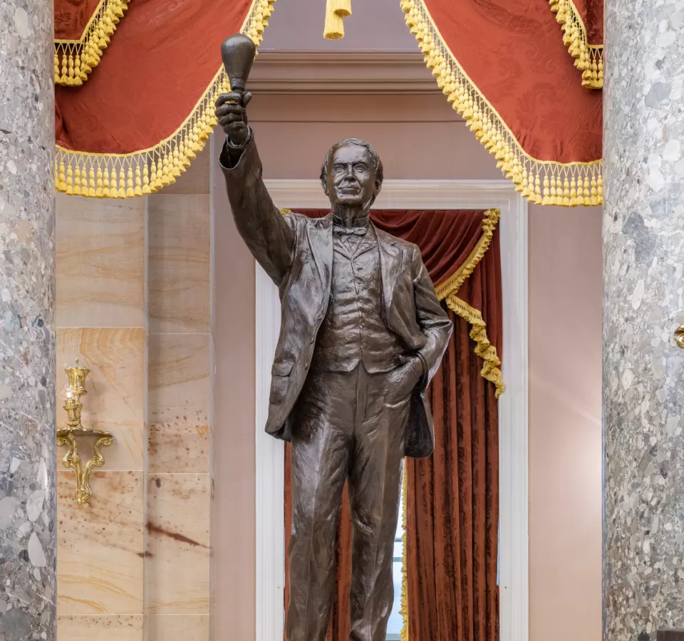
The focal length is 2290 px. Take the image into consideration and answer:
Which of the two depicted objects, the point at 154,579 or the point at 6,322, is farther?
the point at 154,579

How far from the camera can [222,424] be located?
13.6 metres

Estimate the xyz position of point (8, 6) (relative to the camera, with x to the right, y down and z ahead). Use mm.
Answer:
(-1075, -1013, 7383)

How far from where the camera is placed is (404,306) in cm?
840

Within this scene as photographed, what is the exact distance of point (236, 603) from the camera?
1341cm

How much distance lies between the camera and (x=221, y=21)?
9094 mm

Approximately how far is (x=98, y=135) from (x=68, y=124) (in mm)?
125

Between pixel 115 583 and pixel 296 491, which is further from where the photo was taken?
pixel 115 583

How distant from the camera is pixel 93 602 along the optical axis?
1218 cm

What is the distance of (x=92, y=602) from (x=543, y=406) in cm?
310

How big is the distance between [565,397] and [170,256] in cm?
250

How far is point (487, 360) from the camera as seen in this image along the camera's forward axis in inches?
529

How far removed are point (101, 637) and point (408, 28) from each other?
4.26m

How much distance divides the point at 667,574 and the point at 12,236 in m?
2.30

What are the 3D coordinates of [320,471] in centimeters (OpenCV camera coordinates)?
(-7, 53, 804)

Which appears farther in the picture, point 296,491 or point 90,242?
point 90,242

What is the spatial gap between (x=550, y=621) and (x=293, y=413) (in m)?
5.57

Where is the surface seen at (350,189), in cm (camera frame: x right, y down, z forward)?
(3, -48, 833)

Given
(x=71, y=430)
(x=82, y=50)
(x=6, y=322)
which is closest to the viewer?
(x=6, y=322)

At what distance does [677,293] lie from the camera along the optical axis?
7.35 meters

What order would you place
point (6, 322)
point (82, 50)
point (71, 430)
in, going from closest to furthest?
point (6, 322), point (82, 50), point (71, 430)

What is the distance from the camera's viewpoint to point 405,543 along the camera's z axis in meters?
13.3

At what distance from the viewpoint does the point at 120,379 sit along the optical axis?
40.8 feet
